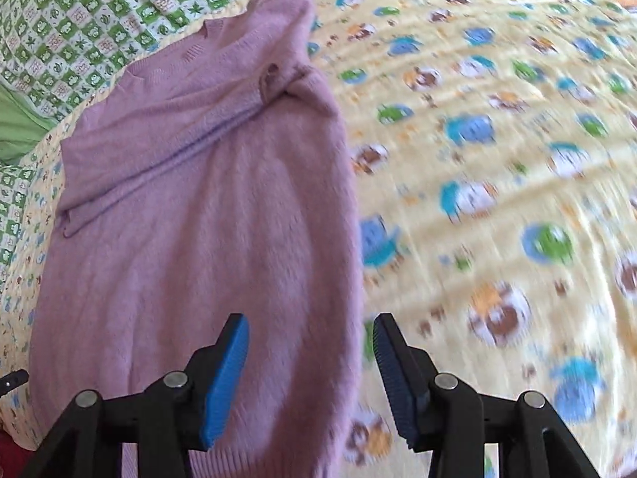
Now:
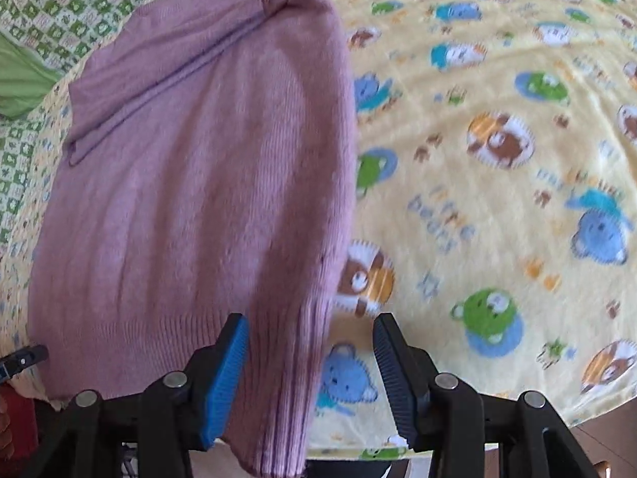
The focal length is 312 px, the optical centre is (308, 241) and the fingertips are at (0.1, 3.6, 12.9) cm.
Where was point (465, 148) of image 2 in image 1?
[465, 322]
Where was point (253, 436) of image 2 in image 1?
out of view
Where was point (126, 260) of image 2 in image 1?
[133, 368]
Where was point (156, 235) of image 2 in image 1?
[163, 351]
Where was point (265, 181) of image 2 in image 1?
[274, 345]
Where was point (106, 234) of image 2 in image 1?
[110, 335]
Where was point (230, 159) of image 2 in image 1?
[236, 299]
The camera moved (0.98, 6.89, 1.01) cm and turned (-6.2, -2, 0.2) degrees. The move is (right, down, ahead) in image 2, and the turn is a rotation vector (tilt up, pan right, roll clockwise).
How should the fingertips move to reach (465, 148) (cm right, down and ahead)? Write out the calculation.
In image 1: (465, 322)
Lens distortion: too large to triangulate
Estimated depth ≈ 12.9 cm
Right of the camera ≈ 7.4 cm
Down from the camera ≈ -4.4 cm
From the fingertips = (right, down, depth) − fingertips = (7.4, -4.4, 12.9) − (0.1, 3.6, 12.9) = (7.3, -8.0, 0.0) cm
Between the fingers? no
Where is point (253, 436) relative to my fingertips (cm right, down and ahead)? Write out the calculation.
In image 1: out of view, so can't triangulate
Estimated depth ≈ 11.5 cm
Right of the camera ≈ -2.4 cm
Down from the camera ≈ 8.5 cm
From the fingertips = (right, down, depth) − fingertips = (-2.4, 8.5, 11.5) − (0.1, 3.6, 12.9) = (-2.5, 4.9, -1.4) cm
Between the fingers? no
